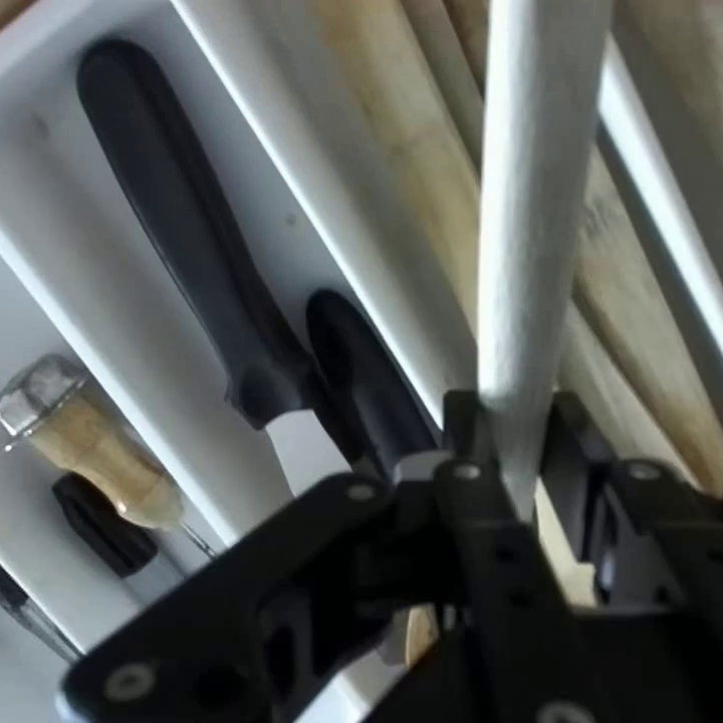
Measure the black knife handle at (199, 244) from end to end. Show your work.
Physical span: about 13.4 cm
Opposite edges: (97, 45), (286, 412)
Apparent span = sqrt((286 - 97)^2 + (412 - 45)^2) = 413 px
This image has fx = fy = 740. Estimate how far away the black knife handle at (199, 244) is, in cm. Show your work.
Depth = focal length * physical span / apparent span = 740 * 13.4 / 413 = 24.0 cm
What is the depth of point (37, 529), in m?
0.316
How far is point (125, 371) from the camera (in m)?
0.263
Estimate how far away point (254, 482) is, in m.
0.290
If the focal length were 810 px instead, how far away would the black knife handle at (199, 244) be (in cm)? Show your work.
Depth = focal length * physical span / apparent span = 810 * 13.4 / 413 = 26.3 cm
